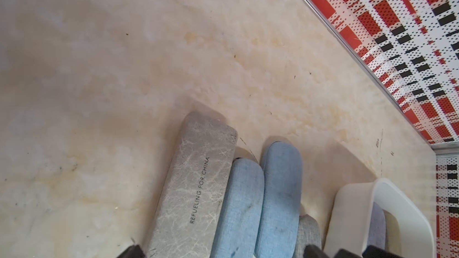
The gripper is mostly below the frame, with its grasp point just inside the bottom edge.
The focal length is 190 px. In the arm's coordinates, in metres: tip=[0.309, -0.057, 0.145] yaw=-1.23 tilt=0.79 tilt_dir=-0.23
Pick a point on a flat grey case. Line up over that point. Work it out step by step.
Flat grey case: pixel (191, 205)
Spot straight below the gripper: (171, 223)
Error right in the image ≈ 0.019 m
Error up in the image ≈ 0.015 m
Image right, in the arm's axes = (cos(yaw), sin(yaw)) = (cos(-1.23), sin(-1.23)) = (0.334, -0.942)
Image up, in the arm's axes = (-sin(yaw), cos(yaw)) = (0.942, 0.334)
Move = error right × image right + error up × image up = 0.019 × (0.334, -0.942) + 0.015 × (0.942, 0.334) = (0.020, -0.013) m
Target = tip + move = (0.309, -0.057) + (0.020, -0.013) = (0.329, -0.070) m
Distance to move = √(0.020² + (-0.013)²) = 0.024 m
Lined up to begin with (within 0.02 m)? 0.024 ≥ 0.02, so no
